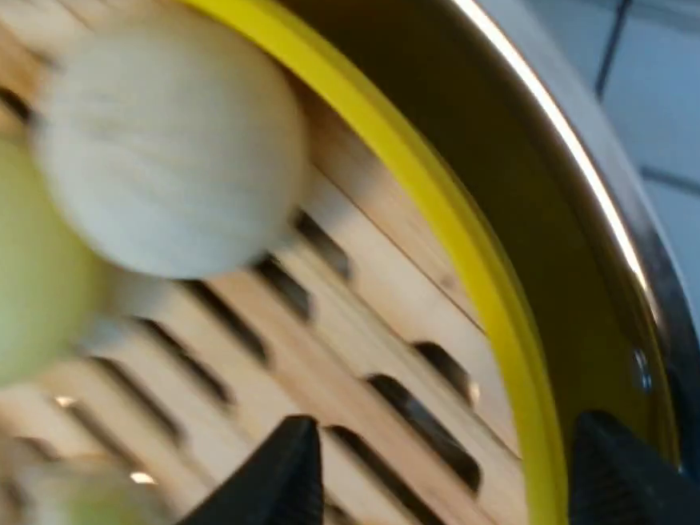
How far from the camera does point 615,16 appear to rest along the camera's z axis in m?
0.178

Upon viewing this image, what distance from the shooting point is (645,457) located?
3.72 inches

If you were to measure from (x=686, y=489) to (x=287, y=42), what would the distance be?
3.71 inches

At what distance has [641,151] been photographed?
17.7 cm

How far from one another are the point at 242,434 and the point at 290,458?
8.3 centimetres

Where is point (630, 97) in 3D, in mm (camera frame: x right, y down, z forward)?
(70, -41, 177)

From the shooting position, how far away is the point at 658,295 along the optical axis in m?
0.120

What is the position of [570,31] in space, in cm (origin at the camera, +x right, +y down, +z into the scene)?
(5.5, -5.8, 18.0)

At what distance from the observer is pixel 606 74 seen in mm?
179

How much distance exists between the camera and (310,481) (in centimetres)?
11.5

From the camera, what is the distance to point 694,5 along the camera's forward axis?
0.568 ft

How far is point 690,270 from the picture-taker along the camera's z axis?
176 millimetres

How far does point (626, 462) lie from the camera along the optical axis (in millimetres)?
93

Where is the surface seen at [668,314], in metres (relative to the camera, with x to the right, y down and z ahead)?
(0.054, 0.009, 0.120)
